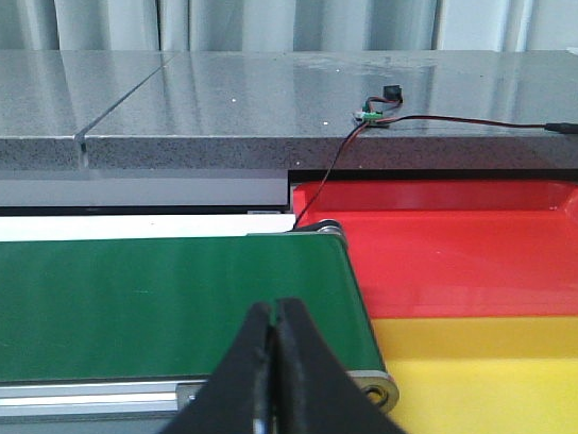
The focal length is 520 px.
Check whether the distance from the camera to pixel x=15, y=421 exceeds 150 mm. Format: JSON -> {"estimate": true}
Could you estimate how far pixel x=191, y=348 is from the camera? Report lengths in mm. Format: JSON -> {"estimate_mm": 293}
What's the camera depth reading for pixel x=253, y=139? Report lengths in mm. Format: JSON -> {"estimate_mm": 551}
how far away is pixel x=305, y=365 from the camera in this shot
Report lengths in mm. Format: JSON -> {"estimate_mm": 86}
